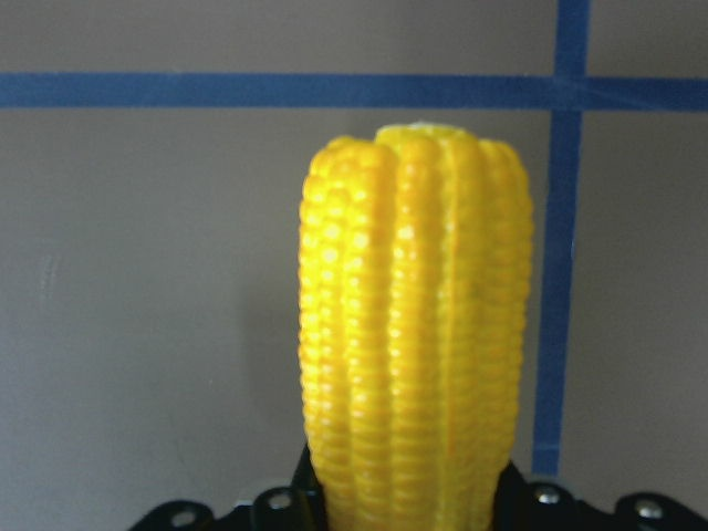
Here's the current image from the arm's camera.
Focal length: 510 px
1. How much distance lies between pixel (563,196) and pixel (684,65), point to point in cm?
About 5.2 centimeters.
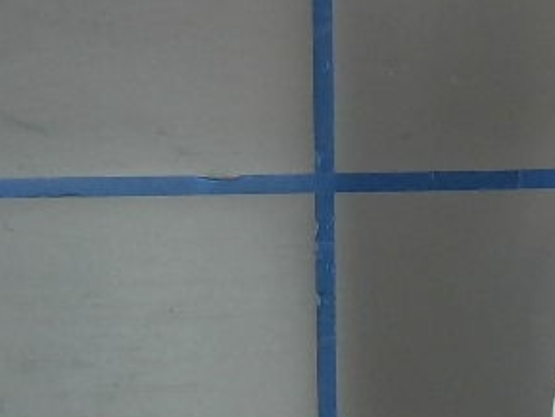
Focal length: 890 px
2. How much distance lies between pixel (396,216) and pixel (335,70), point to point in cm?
About 7.9 centimeters.
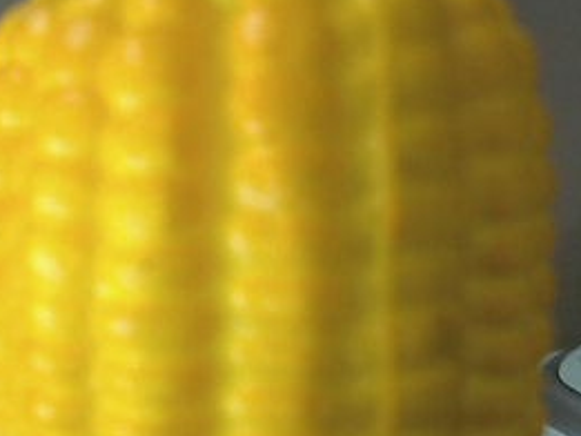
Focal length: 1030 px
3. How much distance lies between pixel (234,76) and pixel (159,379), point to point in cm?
About 2.4 centimeters.
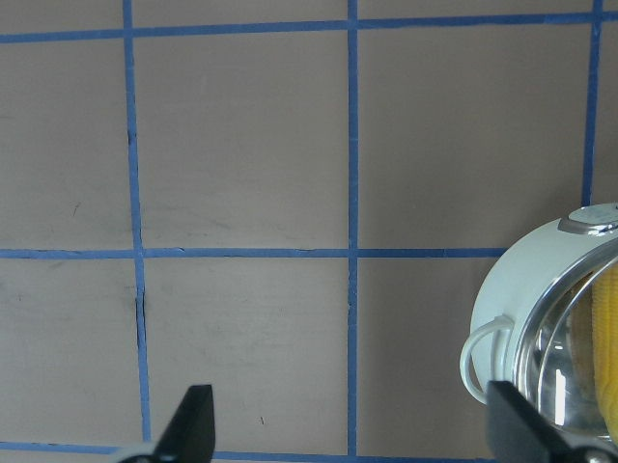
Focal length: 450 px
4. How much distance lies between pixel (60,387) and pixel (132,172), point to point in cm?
About 27.0 centimeters.
